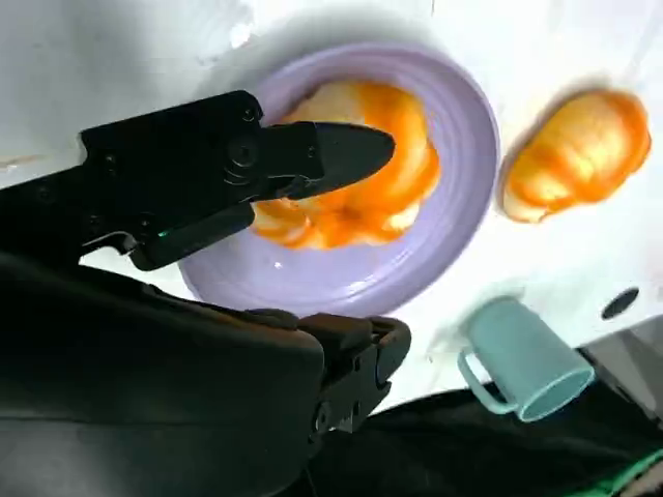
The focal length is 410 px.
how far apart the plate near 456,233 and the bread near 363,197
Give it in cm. Just about 11.0 cm.
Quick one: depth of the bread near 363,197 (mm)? It's 199 mm away.
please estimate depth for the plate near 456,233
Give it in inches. Estimated at 11.1 in.
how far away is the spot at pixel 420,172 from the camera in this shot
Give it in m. The depth is 0.197 m.
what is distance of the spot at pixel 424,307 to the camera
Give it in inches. 14.2 in or so.
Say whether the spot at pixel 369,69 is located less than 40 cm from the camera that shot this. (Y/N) Y
